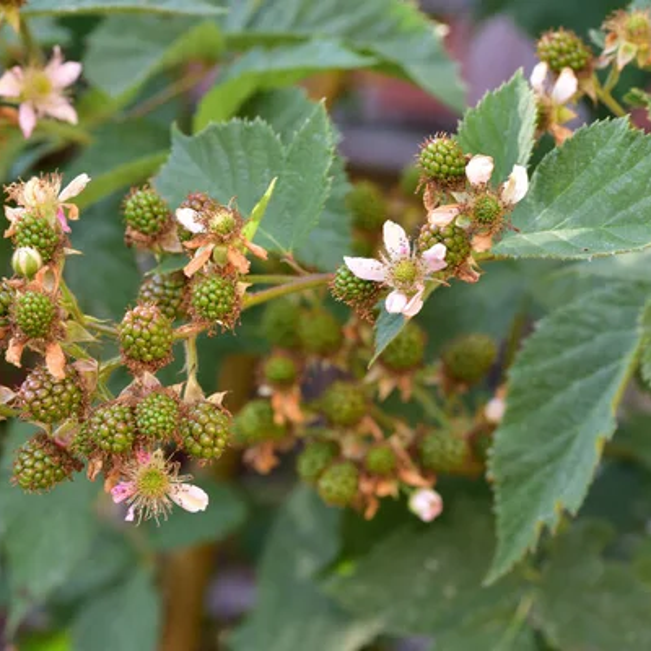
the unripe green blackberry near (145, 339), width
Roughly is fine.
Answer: 1 cm
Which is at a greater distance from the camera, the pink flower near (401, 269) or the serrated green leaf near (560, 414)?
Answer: The serrated green leaf
